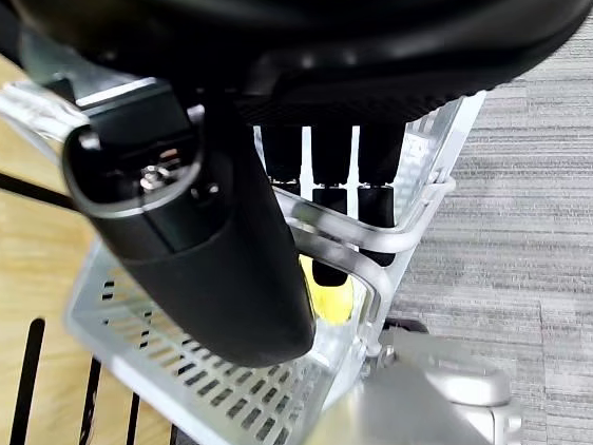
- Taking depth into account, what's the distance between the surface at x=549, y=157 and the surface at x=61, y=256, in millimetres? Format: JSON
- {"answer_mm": 812}
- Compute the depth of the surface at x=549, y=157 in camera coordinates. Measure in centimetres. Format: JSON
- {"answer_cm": 61}
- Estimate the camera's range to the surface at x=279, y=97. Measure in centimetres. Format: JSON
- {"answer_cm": 6}
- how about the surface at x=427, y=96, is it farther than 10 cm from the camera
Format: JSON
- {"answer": false}
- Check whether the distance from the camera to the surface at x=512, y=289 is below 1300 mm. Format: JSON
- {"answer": true}
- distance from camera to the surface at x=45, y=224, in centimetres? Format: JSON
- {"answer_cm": 35}
